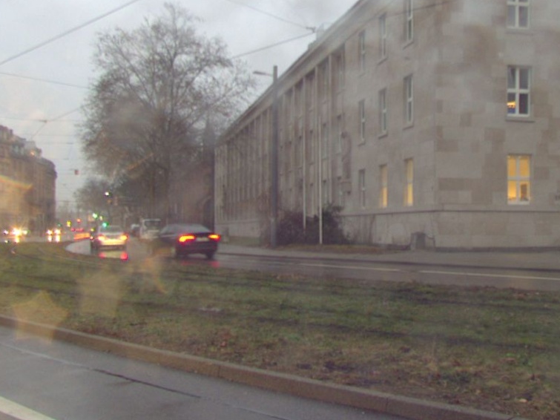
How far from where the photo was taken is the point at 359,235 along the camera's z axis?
38037 millimetres

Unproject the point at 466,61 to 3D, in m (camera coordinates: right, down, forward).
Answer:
(7.42, -5.72, 29.21)

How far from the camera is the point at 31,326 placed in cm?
983

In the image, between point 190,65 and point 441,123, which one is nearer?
point 441,123

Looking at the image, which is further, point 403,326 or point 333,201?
point 333,201

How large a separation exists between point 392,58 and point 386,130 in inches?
132

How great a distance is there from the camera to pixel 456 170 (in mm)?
29012

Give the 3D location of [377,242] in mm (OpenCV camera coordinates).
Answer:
(4707, 1513, 35549)

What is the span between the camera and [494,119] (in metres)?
29.4

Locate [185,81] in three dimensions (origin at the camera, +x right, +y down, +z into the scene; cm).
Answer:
(-663, -881, 5247)

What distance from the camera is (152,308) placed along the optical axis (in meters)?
12.3

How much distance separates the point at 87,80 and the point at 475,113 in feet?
116

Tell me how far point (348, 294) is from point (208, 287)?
3.44m

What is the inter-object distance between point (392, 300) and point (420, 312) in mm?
1607

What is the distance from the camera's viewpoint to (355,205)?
3915 cm

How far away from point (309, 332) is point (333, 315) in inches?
89.3

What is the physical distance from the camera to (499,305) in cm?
1257

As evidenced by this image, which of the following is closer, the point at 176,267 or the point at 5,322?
the point at 5,322

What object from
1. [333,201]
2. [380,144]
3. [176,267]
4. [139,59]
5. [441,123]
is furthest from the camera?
[139,59]

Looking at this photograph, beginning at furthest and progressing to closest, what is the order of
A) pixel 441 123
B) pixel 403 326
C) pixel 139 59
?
pixel 139 59, pixel 441 123, pixel 403 326

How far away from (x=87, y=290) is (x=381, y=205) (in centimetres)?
2130

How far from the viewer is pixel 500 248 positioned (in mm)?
29250

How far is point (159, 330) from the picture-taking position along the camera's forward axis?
30.7ft
